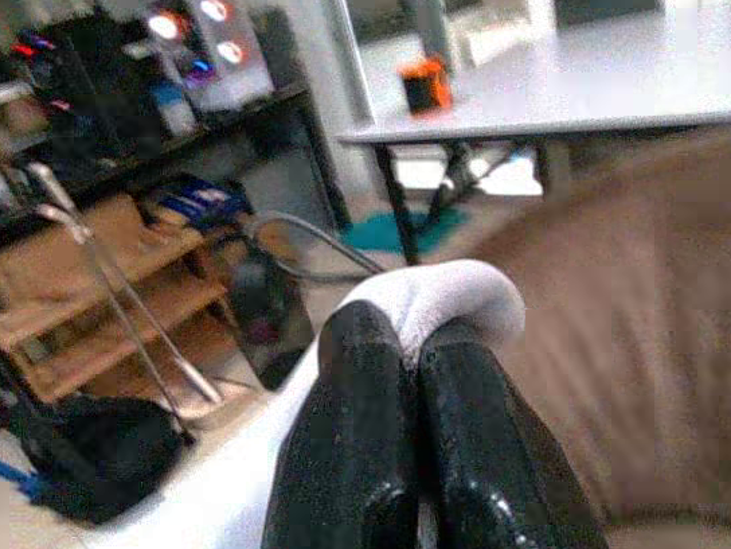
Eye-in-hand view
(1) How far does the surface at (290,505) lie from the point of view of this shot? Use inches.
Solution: 2 inches
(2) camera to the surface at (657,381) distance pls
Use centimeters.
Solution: 52 centimeters
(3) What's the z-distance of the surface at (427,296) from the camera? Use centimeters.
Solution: 9 centimeters
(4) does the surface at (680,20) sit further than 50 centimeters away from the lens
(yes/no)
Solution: yes
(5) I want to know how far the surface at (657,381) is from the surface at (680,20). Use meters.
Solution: 0.88 meters
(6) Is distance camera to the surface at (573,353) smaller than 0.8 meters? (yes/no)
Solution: yes
